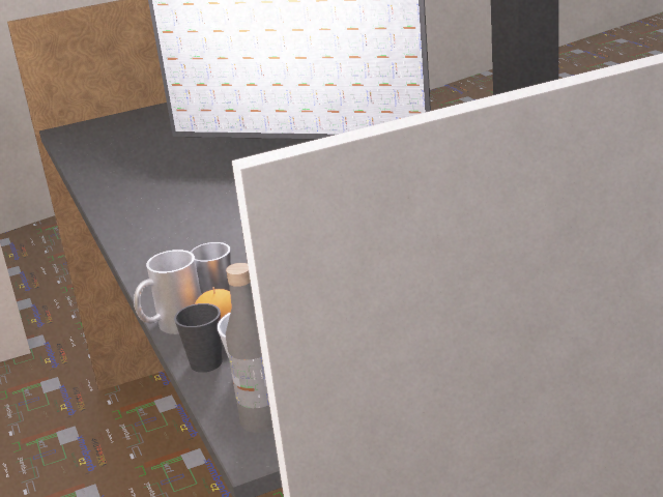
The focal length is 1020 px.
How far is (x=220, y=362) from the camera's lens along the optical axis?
4.896ft

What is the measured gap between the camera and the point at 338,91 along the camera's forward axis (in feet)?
6.205

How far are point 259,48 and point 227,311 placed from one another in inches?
23.49

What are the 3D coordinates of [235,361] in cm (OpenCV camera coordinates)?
(-12.2, 14.5, 129.7)

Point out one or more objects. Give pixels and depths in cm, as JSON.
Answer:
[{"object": "mug", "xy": [169, 287], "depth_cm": 154.7}, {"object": "monitor", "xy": [290, 65], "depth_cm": 189.5}, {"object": "bottle", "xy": [247, 353], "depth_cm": 128.4}, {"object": "cup", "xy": [200, 335], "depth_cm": 144.5}]

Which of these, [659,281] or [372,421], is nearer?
[372,421]

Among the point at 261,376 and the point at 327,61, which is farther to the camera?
the point at 327,61

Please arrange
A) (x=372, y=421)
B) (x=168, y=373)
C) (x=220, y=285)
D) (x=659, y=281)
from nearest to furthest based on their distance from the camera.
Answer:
(x=372, y=421)
(x=659, y=281)
(x=168, y=373)
(x=220, y=285)

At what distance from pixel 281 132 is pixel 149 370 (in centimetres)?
118.3

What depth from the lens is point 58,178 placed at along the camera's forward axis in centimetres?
258.5

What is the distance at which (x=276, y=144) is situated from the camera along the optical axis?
89.54 inches

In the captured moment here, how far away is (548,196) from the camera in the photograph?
904mm

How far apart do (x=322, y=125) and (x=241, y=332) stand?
0.746 m

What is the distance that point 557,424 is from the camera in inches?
40.27

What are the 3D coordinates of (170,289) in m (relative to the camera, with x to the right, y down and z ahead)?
(-0.245, 0.062, 1.549)

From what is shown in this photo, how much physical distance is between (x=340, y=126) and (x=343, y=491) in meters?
1.082

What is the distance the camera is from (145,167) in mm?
2230

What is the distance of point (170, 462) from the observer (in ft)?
8.378
